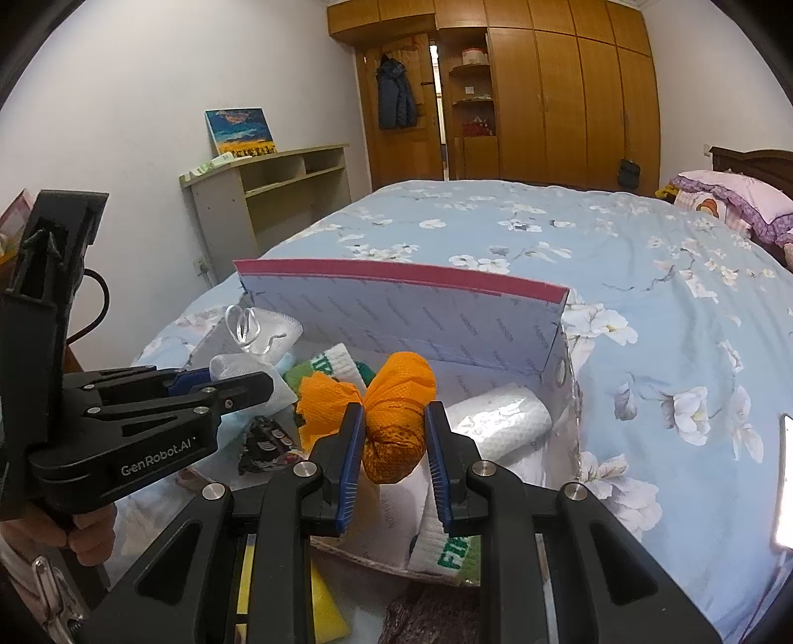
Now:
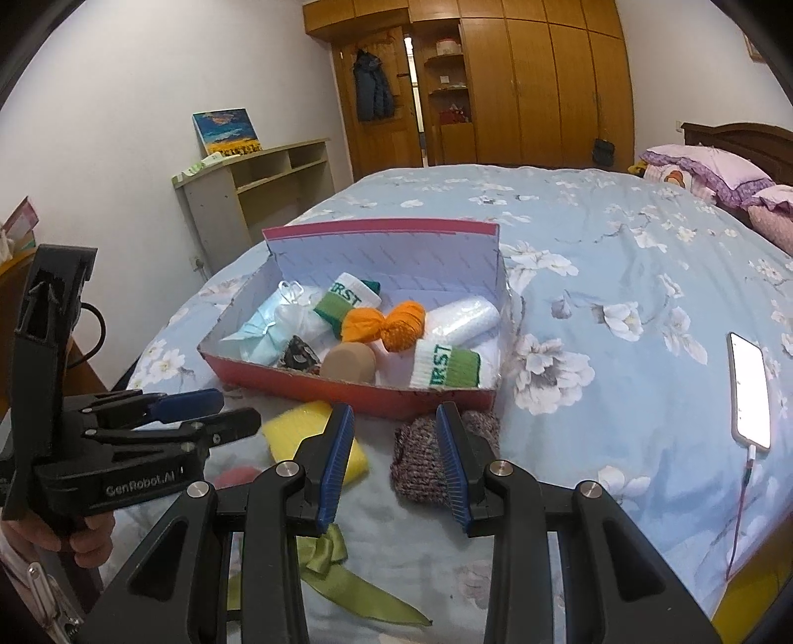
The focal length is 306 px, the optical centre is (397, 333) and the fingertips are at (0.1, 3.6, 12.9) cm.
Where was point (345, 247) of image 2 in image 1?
[338, 296]
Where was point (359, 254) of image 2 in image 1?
[357, 307]
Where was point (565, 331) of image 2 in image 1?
[630, 440]
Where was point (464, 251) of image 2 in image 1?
[508, 318]
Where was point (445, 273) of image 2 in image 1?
[477, 344]
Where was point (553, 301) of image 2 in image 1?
[617, 392]
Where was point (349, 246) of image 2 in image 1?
[343, 295]
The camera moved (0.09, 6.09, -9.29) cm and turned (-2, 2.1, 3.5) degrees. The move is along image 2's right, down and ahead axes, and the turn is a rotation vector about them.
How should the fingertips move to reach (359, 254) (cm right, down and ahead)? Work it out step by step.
In image 1: (357, 307)
Lens distortion: small
Corrected for the turn = (357, 307) rotated by (2, -2.1, -3.5) degrees = (344, 299)
Parallax in y = 299 - 254 = 45 px
Pixels from centre = 299 - 333 = -34 px
Depth = (focal length * move down - pixels from centre * move ahead) / parallax = (306 * 6.09 - (-34) * (-9.29)) / 45 = (1863.54 - 315.86) / 45 = 1547.68 / 45 = 34.4 cm
Right of the camera ≈ -4.3 cm
Down from the camera ≈ -9.1 cm
Offset = (right, down, depth) - fingertips = (-4.3, -9.1, 34.4) - (0.1, 3.6, 12.9) = (-4.4, -12.7, 21.5) cm
Between the fingers? no
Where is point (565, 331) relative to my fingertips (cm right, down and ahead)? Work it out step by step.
In image 1: (630, 440)
Lens distortion: too large to triangulate
Depth ≈ 25.6 cm
Right of the camera ≈ 15.8 cm
Down from the camera ≈ -0.2 cm
Offset = (right, down, depth) - fingertips = (15.8, -0.2, 25.6) - (0.1, 3.6, 12.9) = (15.7, -3.8, 12.7) cm
Between the fingers? no
